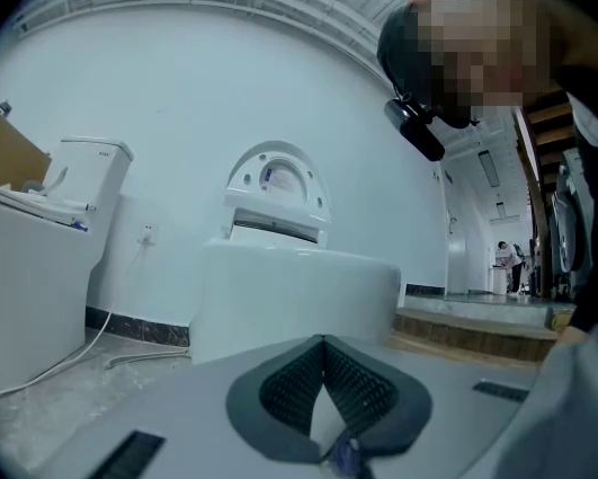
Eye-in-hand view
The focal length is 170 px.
Taking depth into account, the point at <226, 152> and the point at <289, 163> are 30.6 centimetres apart.
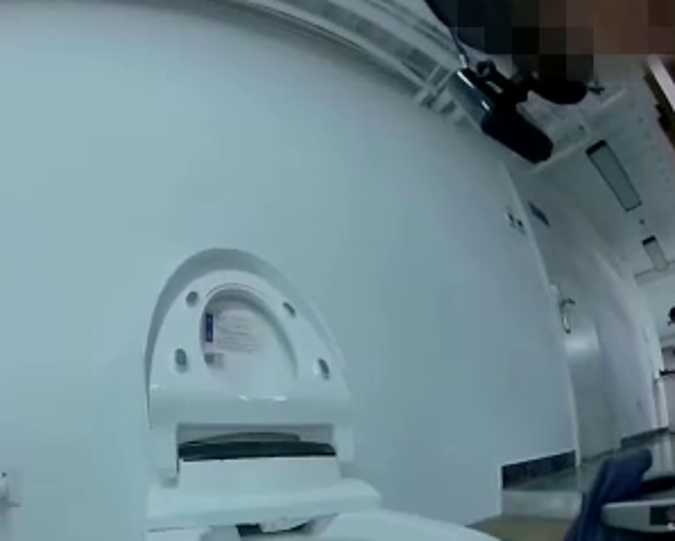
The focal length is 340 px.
Taking depth into account, the point at <103, 356> and the point at <1, 229> are 42.9 centimetres apart.
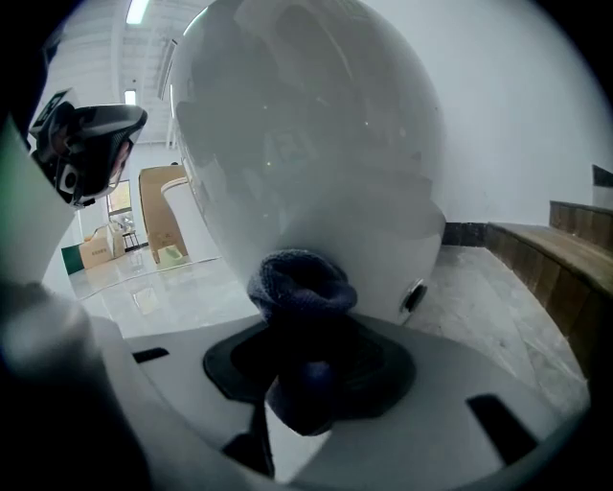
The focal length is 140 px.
Taking depth into account, the point at <211, 306> and the point at <204, 288> are 12.6 centimetres apart.
